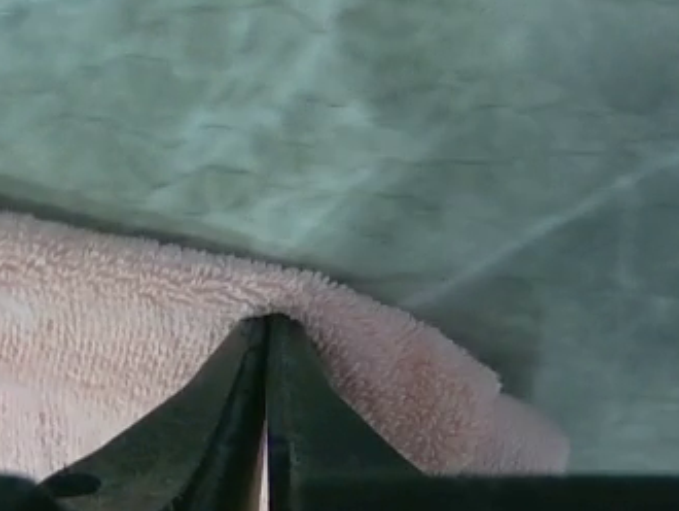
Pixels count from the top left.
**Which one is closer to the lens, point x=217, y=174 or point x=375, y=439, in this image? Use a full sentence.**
In this photo, of point x=217, y=174 and point x=375, y=439, the one closer to the camera is point x=375, y=439.

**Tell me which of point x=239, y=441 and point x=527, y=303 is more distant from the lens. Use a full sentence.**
Comparing point x=239, y=441 with point x=527, y=303, the object at greater depth is point x=527, y=303.

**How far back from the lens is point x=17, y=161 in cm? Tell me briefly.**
The camera's distance to point x=17, y=161 comes out to 13.4 cm.

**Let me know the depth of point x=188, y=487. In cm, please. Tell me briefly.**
Point x=188, y=487 sits 7.4 cm from the camera.

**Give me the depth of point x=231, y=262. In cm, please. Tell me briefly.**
Along the camera's viewing axis, point x=231, y=262 is 14.2 cm out.

